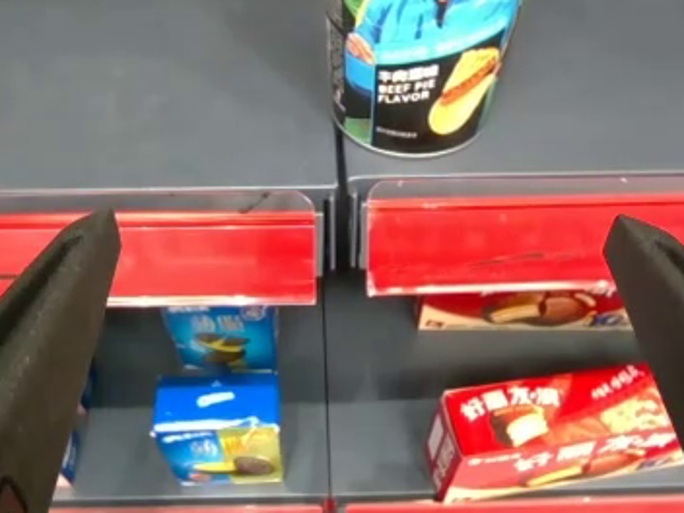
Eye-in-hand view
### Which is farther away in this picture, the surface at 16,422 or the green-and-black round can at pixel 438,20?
the green-and-black round can at pixel 438,20

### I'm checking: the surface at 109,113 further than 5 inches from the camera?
yes

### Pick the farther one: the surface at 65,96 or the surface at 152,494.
the surface at 152,494

